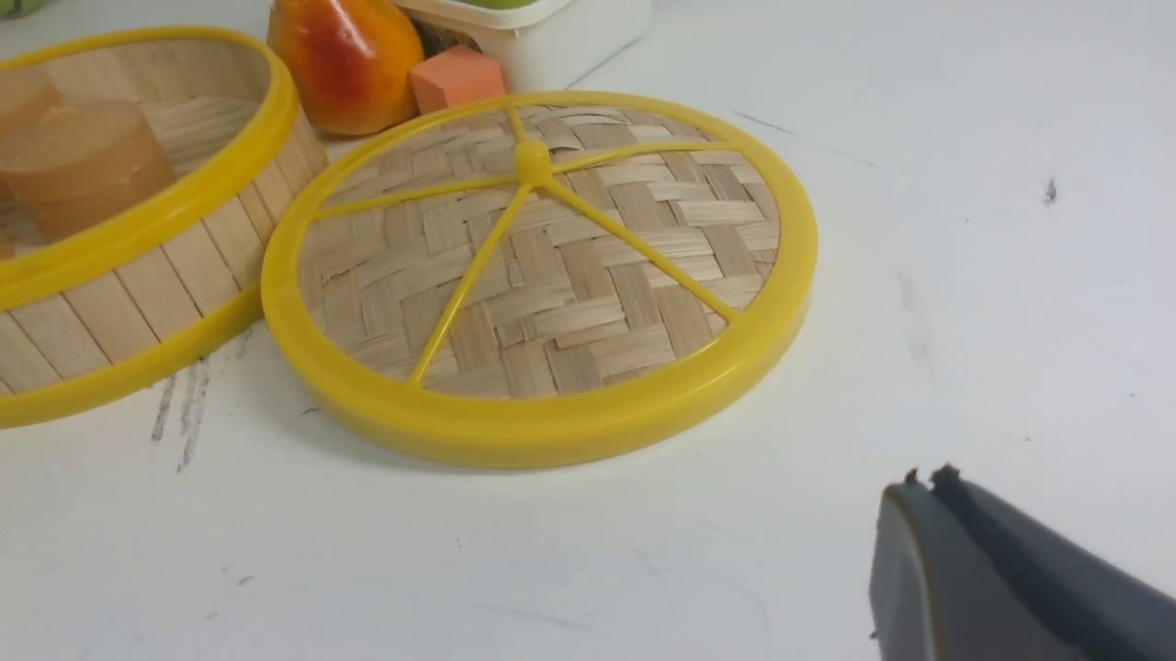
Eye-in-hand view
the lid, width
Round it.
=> Approx. 21 centimetres.
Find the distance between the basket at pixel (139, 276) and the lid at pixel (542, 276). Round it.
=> Approx. 16 centimetres.
